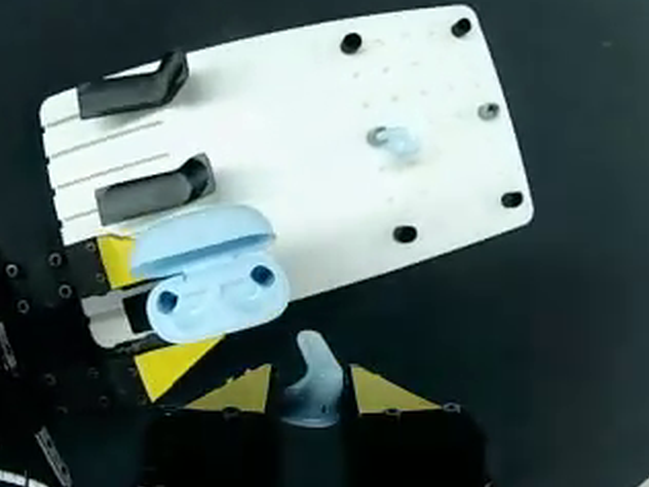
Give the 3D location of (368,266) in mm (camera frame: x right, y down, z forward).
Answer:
(26, 14, 259)

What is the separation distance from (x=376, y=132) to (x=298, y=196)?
0.06 m

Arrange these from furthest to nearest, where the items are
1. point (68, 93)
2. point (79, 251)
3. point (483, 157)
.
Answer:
point (483, 157)
point (68, 93)
point (79, 251)

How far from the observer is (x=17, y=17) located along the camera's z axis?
217 millimetres

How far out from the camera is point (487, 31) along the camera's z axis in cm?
27.0

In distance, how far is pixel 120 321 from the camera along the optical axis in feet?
0.78

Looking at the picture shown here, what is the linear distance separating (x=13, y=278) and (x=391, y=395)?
0.14 m

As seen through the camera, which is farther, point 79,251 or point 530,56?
point 530,56

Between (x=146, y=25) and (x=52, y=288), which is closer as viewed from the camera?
(x=52, y=288)

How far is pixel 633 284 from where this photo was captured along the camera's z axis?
1.018 feet

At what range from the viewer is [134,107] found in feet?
0.71

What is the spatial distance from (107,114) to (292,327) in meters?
0.17

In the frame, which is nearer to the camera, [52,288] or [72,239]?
[52,288]

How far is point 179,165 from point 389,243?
132mm

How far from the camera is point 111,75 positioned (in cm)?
23.3

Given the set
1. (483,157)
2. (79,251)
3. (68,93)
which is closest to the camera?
(79,251)

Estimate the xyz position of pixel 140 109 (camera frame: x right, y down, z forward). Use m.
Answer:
(-0.109, -0.078, 0.231)

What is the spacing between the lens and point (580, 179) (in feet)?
0.95

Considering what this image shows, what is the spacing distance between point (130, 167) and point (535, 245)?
10.80 inches

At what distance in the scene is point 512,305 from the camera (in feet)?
0.94

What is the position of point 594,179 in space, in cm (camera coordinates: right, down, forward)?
(21.4, -4.6, 29.3)

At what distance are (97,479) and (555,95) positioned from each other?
442 millimetres

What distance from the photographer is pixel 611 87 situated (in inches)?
11.50
